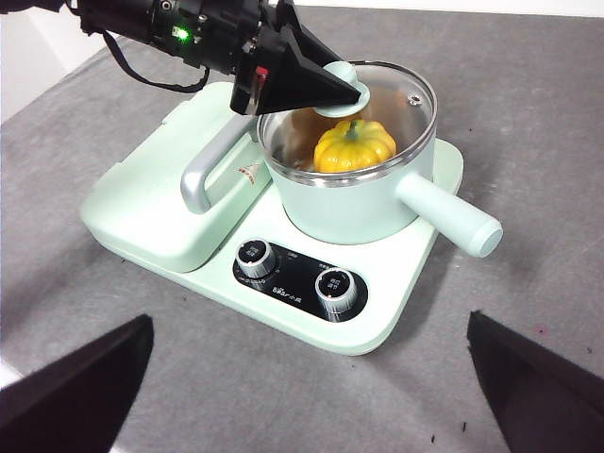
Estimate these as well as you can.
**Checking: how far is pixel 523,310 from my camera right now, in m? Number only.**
0.381

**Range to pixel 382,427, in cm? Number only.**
34.4

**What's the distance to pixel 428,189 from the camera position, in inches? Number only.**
13.1

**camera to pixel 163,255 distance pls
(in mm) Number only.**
398

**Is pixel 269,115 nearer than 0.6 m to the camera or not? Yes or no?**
yes

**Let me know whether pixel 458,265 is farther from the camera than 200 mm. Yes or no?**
yes

